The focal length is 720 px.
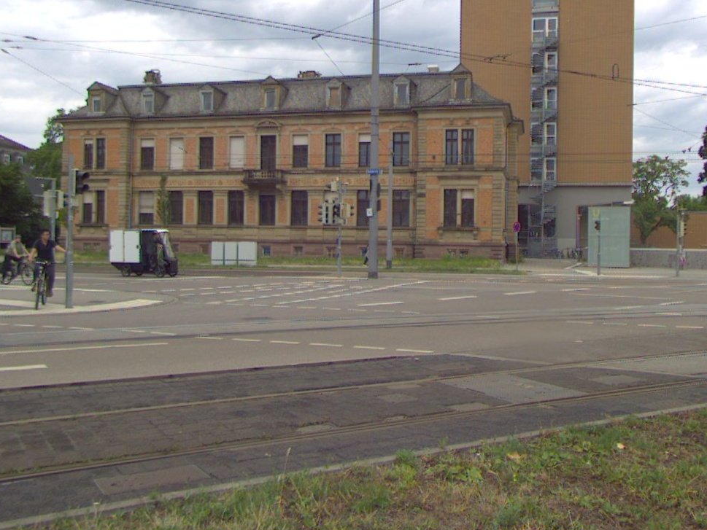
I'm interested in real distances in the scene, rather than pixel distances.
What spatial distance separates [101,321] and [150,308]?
9.03ft

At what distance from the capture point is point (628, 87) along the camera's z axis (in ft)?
243

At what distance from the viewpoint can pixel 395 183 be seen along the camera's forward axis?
52821 millimetres

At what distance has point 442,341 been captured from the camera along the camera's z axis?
10.6 metres

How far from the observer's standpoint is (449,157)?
51.1m

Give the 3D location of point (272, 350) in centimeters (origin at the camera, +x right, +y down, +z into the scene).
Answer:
(-108, 108, 955)

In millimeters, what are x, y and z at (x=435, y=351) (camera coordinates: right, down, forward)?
(1104, 1101, 9685)

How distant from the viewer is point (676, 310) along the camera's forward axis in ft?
53.9

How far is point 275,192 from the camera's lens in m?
55.0

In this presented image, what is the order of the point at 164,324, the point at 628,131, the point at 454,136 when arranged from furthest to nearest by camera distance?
the point at 628,131, the point at 454,136, the point at 164,324

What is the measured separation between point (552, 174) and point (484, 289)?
58.0 meters

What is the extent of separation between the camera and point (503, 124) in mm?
56619

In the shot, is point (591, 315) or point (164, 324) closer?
point (164, 324)

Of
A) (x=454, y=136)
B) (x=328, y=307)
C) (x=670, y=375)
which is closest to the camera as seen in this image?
(x=670, y=375)

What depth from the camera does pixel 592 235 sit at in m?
51.5

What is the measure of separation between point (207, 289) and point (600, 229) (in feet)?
121

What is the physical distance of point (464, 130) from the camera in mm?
50856

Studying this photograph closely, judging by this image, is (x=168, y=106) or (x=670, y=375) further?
(x=168, y=106)

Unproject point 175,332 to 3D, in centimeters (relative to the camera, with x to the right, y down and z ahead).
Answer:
(-284, 104, 1149)

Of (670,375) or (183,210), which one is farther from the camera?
(183,210)

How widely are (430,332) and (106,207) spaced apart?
50.7 meters

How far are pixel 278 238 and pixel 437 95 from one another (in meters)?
15.8

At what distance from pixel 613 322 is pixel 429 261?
93.9ft
